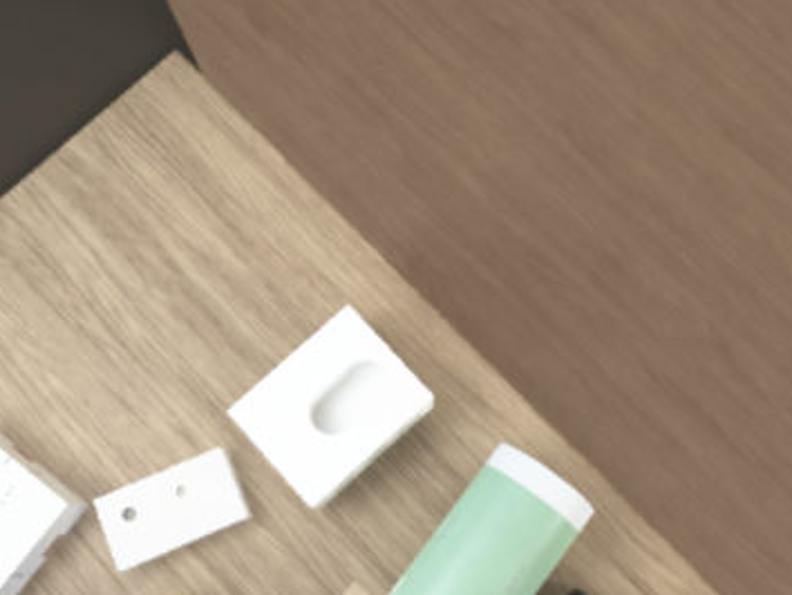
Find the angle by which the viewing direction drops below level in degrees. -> 74
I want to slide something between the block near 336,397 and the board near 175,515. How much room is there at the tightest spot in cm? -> 2
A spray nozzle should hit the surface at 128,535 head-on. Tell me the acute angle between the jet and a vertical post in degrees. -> 0
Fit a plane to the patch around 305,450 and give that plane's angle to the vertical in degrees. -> 90
